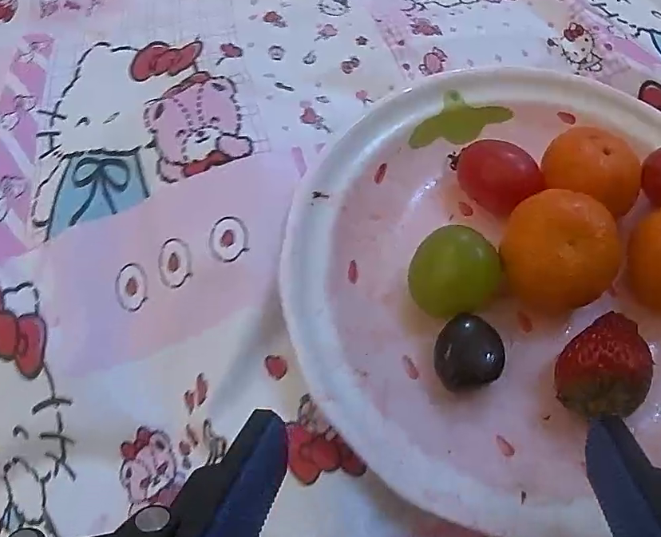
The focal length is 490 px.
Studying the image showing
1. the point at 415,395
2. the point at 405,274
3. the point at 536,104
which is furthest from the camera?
the point at 536,104

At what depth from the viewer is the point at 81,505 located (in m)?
0.149

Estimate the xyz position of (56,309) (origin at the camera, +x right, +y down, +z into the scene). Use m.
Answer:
(-0.111, 0.014, 0.174)

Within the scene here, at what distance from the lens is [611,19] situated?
0.231 meters

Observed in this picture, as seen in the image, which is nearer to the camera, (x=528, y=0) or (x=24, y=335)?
(x=24, y=335)

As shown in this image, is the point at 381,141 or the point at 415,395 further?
the point at 381,141

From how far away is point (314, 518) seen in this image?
0.135 metres

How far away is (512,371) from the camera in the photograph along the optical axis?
163mm

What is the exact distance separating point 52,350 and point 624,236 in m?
0.229

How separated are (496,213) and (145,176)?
14.6 cm

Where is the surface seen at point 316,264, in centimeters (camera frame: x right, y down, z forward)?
(-0.5, -0.1, 16.9)

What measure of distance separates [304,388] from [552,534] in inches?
3.59

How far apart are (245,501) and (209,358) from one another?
8.6 centimetres

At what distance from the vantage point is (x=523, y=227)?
0.156m

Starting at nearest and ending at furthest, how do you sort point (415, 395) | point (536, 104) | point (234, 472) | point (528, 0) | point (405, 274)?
1. point (234, 472)
2. point (415, 395)
3. point (405, 274)
4. point (536, 104)
5. point (528, 0)

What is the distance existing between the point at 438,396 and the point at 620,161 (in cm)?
11.4

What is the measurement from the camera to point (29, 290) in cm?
17.5

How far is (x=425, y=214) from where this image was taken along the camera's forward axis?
0.632 feet

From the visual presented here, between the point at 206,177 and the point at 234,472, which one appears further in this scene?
the point at 206,177

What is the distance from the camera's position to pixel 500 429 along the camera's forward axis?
0.499 ft

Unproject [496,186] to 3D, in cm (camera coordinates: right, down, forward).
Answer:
(6.3, -3.2, 18.1)

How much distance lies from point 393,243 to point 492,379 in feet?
0.211

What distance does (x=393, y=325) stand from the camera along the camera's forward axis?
17.4cm
